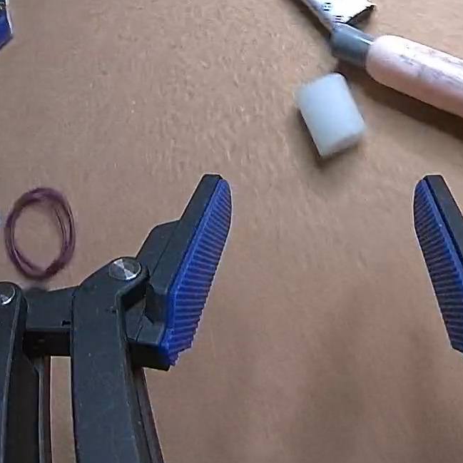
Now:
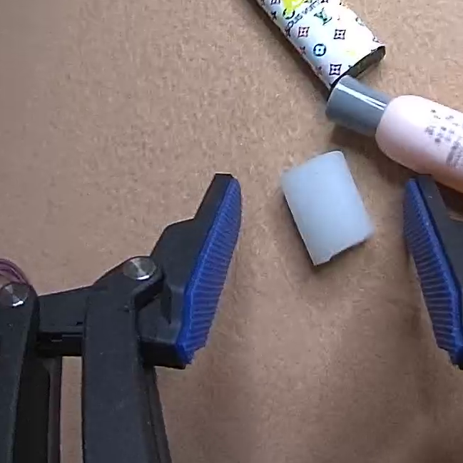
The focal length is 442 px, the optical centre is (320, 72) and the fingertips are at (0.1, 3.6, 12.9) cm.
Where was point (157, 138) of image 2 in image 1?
[197, 75]
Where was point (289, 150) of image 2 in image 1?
[302, 79]
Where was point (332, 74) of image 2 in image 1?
[336, 22]
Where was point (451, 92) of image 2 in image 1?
[421, 37]
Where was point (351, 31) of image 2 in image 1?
out of view
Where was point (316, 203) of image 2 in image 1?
[322, 109]
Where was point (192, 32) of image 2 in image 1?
[228, 0]
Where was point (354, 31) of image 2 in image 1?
out of view
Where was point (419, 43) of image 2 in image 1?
[399, 5]
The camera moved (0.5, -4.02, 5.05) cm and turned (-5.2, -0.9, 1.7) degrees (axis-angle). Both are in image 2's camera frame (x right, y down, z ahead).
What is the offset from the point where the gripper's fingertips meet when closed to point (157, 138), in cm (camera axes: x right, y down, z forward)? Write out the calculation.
In image 1: (197, 75)
Lens distortion: significant, but it mostly cancels in the depth
Without the rotation = (197, 75) rotated by (5.2, 0.9, -1.7) degrees = (204, 38)
Disparity in y = 38 - 138 = -100 px
Pixels from centre = 38 - 72 = -34 px
Depth = (focal length * move down - pixels from centre * move ahead) / disparity = (442 * (-4.02) - (-34) * 5.05) / (-100) = (-1776.84 - (-171.7)) / (-100) = -1605.14 / (-100) = 16.1 cm
Right of the camera ≈ -6.3 cm
Down from the camera ≈ 2.5 cm
Offset = (right, down, depth) - fingertips = (-6.3, 2.5, 16.1) - (0.1, 3.6, 12.9) = (-6.4, -1.1, 3.2) cm
Between the fingers? no
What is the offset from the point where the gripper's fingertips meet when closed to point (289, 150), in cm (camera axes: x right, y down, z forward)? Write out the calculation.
In image 1: (302, 79)
Lens distortion: small
Without the rotation = (302, 79) rotated by (5.2, 0.9, -1.7) degrees = (309, 39)
Disparity in y = 39 - 150 = -111 px
Pixels from centre = 39 - 72 = -33 px
Depth = (focal length * move down - pixels from centre * move ahead) / disparity = (442 * (-4.02) - (-33) * 5.05) / (-111) = (-1776.84 - (-166.65)) / (-111) = -1610.19 / (-111) = 14.5 cm
Right of the camera = (x - centre x) * depth / focal length = (289 - 320) * 14.5 / 442 = -1.0 cm
Down from the camera = (y - centre y) * depth / focal length = (150 - 72) * 14.5 / 442 = 2.6 cm
Offset = (right, down, depth) - fingertips = (-1.0, 2.6, 14.5) - (0.1, 3.6, 12.9) = (-1.1, -1.0, 1.6) cm
Between the fingers? no
